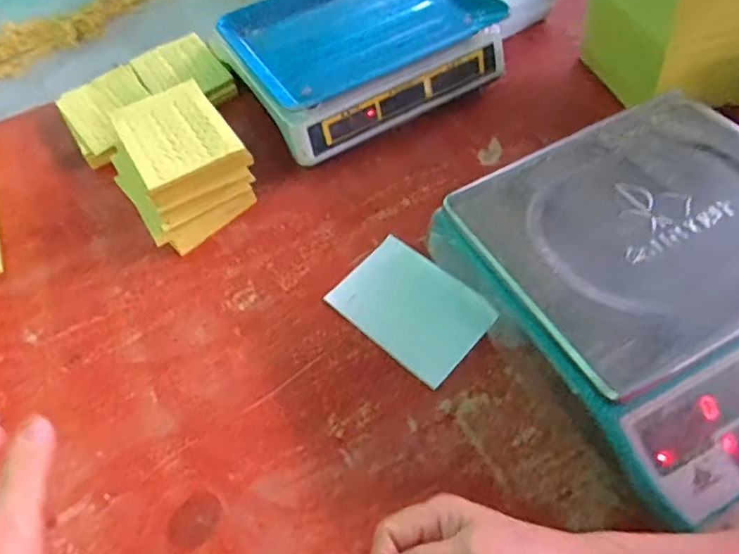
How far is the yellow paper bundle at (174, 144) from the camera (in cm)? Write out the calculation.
Edge pixels: (135, 169), (225, 121)
Physical span ≈ 12.3 cm
Span in the image = sqrt((225 - 135)^2 + (169 - 121)^2) = 102 px
Focal length ≈ 560 px
Depth = focal length * physical span / span in the image = 560 * 12.3 / 102 = 67.5 cm
